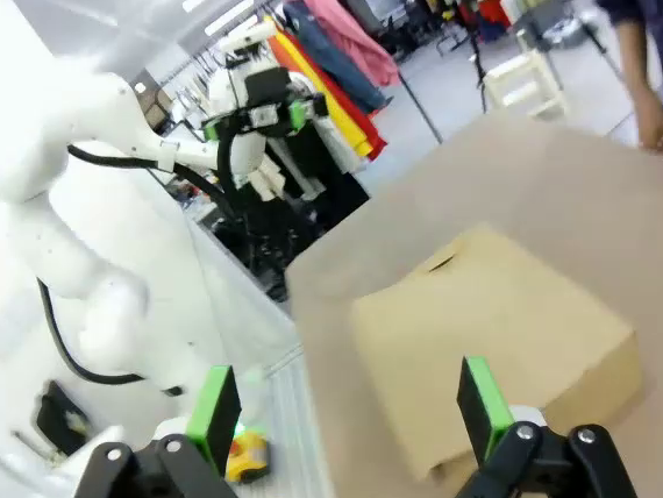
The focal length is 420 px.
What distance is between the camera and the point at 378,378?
373mm

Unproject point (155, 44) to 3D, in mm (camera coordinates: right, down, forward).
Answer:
(-2356, -2709, 4818)

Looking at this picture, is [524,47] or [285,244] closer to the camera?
[524,47]

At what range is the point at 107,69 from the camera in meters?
4.23

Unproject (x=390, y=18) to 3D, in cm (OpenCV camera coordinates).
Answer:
(98.2, -393.0, 638.7)

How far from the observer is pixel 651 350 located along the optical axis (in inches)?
11.54

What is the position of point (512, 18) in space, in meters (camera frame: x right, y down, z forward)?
(1.649, -2.123, 3.213)

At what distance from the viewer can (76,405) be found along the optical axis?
1.94 meters

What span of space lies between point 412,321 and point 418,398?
0.10m

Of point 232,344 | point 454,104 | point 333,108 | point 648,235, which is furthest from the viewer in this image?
point 454,104

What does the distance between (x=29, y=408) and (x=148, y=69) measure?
5321 mm

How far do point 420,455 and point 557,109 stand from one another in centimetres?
269.8

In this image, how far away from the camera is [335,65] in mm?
1728

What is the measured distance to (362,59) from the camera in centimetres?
182.0

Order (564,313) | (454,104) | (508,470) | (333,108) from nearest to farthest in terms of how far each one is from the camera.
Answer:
(508,470) < (564,313) < (333,108) < (454,104)

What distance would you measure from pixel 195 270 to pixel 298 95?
1509mm

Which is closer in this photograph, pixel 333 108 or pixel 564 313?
pixel 564 313

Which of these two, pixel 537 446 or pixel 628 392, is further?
pixel 628 392

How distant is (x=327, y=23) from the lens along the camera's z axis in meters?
1.74

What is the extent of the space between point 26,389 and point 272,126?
7.866ft

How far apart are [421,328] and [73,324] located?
1.93 meters

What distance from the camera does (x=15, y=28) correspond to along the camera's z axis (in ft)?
4.46

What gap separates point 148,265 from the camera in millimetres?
1761
